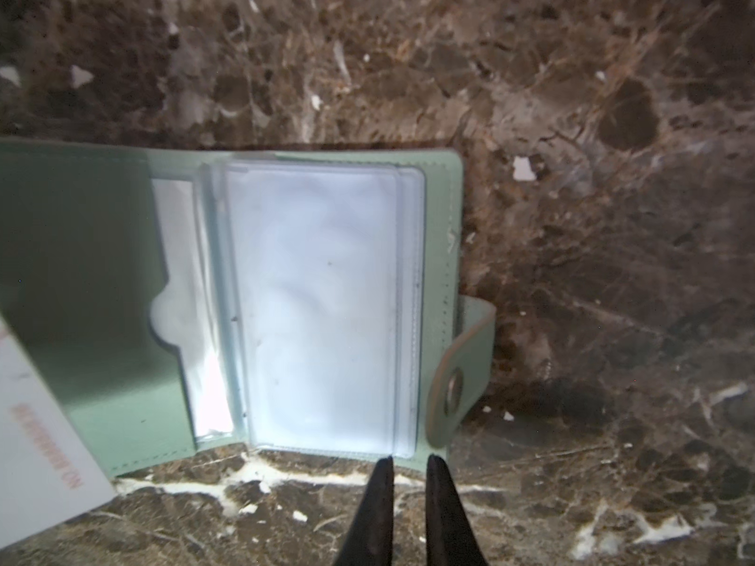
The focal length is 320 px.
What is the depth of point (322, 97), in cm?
9.9
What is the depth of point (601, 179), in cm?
9.4
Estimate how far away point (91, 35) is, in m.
0.103
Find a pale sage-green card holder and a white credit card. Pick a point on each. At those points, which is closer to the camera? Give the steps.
Pale sage-green card holder: pixel (226, 297), depth ~ 10.9 cm
White credit card: pixel (31, 478), depth ~ 7.9 cm
Depths: 7.9 < 10.9
Answer: white credit card
